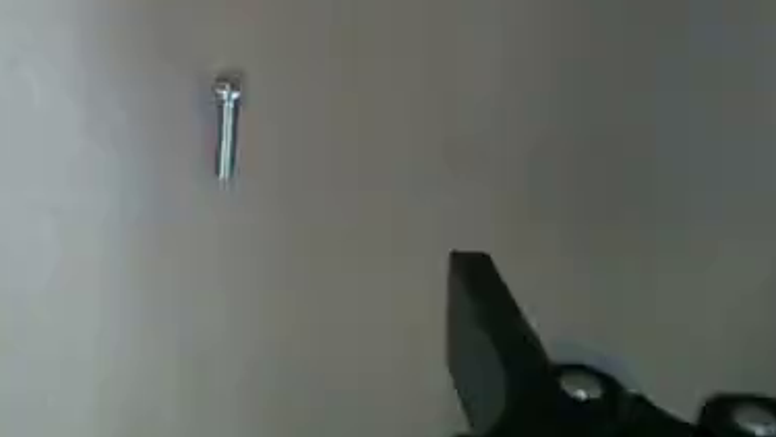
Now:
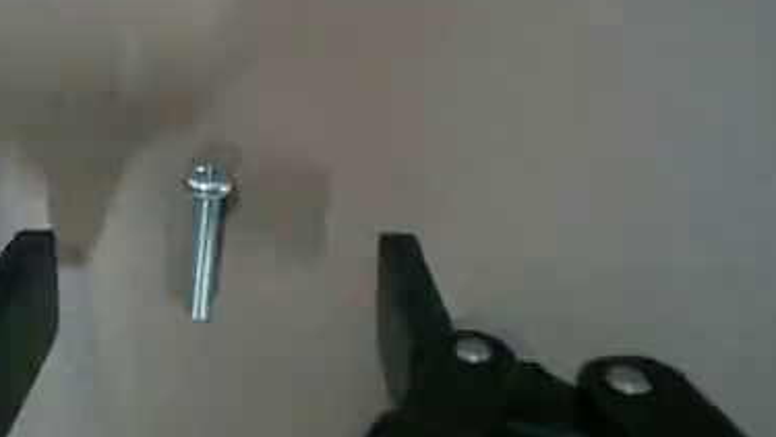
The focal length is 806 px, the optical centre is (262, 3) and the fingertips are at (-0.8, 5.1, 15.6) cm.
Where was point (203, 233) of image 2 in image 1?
[225, 127]
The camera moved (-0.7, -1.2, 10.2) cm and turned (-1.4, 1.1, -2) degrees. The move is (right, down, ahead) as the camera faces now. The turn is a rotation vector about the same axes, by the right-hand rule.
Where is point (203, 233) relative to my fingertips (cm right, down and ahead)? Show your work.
In image 1: (225, 127)
Lens distortion: small
Without the rotation = (225, 127) rotated by (1.4, -1.1, 2) degrees = (206, 105)
Parallax in y = 105 - 233 = -128 px
Pixels from centre = 105 - 3 = 102 px
Depth = (focal length * move down - pixels from centre * move ahead) / parallax = (806 * (-1.2) - 102 * 10.2) / (-128) = (-967.2 - 1040.4) / (-128) = -2007.6 / (-128) = 15.7 cm
Right of the camera = (x - centre x) * depth / focal length = (203 - 262) * 15.7 / 806 = -1.1 cm
Down from the camera = (y - centre y) * depth / focal length = (233 - 3) * 15.7 / 806 = 4.5 cm
From the fingertips = (right, down, depth) - fingertips = (-1.1, 4.5, 15.7) - (-0.8, 5.1, 15.6) = (-0.3, -0.6, 0.1) cm
Is that point where the fingertips would close? yes
